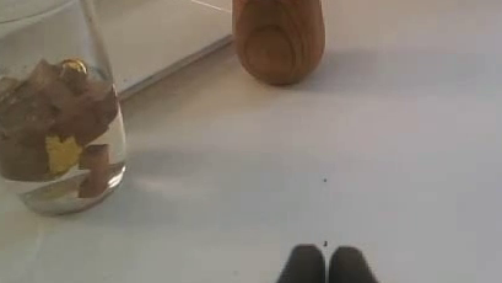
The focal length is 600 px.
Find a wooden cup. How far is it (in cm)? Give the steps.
Position in the image: (276, 12)
Edge pixels: (233, 27), (323, 27)
Size in pixels = 323 − 233 = 90 px
True size ≈ 7.4 cm
Depth = focal length × true size ÷ size in pixels = 600 × 7.4 ÷ 90 = 49.3 cm
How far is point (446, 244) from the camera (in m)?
0.36
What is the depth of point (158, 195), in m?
0.41
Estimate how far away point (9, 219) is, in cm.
39.1
